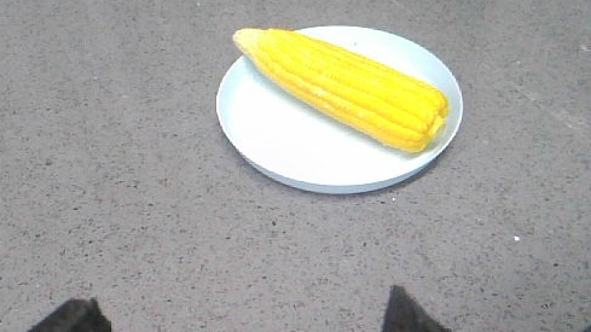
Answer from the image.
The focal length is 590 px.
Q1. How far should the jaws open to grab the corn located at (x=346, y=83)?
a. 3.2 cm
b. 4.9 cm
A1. b

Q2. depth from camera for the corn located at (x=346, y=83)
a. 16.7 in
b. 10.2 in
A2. a

